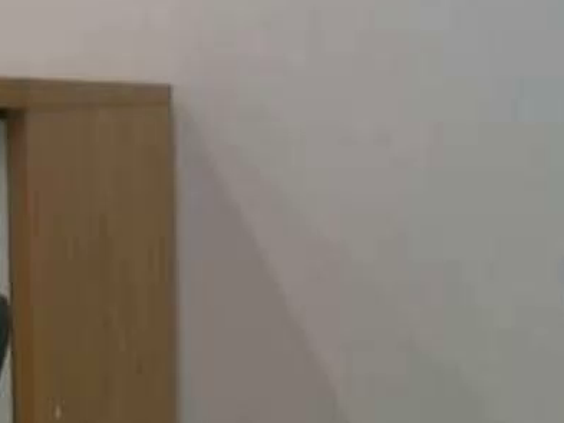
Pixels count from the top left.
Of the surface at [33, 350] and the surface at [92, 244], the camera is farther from the surface at [92, 244].
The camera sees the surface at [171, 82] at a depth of 28.4 inches.
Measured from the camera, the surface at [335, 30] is 27.6 inches away.
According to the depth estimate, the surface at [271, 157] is 28.3 inches from the camera.
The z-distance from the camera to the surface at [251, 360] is 29.3 inches.
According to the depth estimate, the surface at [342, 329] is 28.7 inches from the camera.
